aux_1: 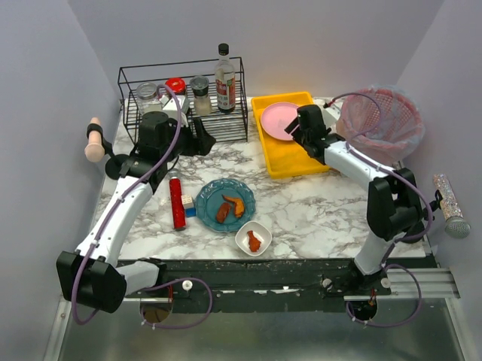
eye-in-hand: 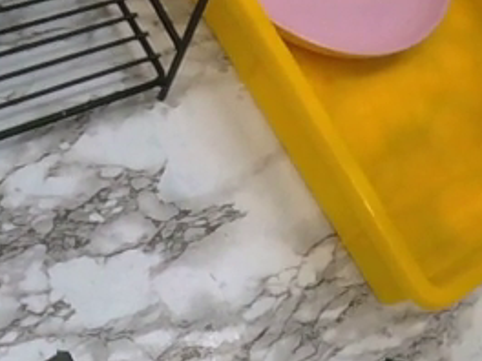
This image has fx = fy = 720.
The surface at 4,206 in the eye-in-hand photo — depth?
40.1cm

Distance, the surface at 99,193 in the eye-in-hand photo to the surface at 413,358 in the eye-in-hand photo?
22.2cm

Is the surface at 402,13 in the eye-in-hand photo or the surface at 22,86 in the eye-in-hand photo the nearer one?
the surface at 22,86 in the eye-in-hand photo

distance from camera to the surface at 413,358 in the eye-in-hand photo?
44.9cm

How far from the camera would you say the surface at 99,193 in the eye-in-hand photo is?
42.3cm

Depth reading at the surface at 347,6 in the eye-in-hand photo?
53.6cm

